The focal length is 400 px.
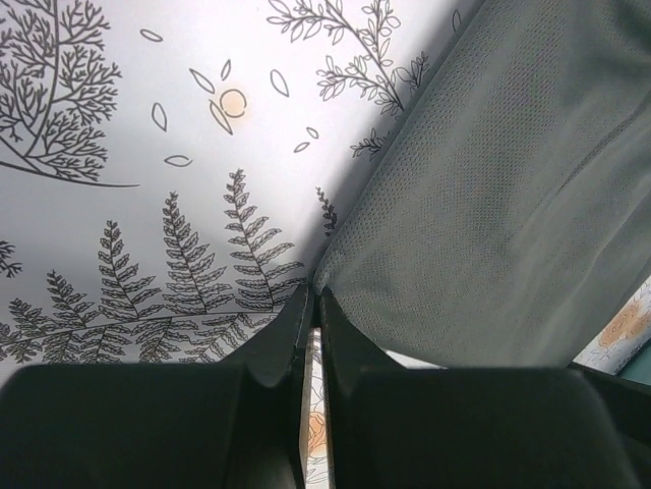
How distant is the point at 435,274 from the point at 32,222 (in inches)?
5.59

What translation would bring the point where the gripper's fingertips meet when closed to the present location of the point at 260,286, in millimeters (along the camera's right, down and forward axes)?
(-18, -4, -9)

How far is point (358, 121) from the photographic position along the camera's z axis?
12.6 centimetres

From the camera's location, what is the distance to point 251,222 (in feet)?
0.41

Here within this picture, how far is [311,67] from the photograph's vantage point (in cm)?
11.1

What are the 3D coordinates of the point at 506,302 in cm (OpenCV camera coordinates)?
(9.8, 2.8, 20.5)

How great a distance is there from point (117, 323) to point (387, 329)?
0.341 ft

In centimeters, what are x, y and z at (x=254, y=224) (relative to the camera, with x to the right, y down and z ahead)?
(-2.0, -0.8, 12.8)

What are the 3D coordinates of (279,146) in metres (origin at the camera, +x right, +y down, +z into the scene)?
(-0.011, -0.030, 0.118)

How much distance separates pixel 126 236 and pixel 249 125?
4.6cm

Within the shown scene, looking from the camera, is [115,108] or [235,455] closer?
[235,455]

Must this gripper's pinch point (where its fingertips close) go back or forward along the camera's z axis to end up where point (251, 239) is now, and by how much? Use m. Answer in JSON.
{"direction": "back", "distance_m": 0.020}

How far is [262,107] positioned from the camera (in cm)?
11.1

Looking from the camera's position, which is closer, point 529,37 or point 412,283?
point 529,37

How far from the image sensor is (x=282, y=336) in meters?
0.10

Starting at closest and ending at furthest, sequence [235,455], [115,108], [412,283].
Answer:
[235,455]
[115,108]
[412,283]

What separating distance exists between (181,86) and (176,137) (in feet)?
0.04

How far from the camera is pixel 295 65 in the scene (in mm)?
109

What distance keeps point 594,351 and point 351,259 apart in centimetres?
29.3

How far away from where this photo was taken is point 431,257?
0.16 meters

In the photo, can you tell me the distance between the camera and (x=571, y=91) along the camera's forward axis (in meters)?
0.15

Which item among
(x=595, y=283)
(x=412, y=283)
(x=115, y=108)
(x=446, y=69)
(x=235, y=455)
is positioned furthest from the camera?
(x=595, y=283)

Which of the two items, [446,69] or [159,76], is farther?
[446,69]

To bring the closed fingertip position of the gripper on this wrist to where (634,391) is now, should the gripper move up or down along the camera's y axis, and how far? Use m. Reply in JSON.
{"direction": "down", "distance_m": 0.072}

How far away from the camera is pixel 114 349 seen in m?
0.13

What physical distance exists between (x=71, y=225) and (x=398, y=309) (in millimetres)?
121

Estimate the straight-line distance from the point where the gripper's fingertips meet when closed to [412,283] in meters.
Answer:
0.04
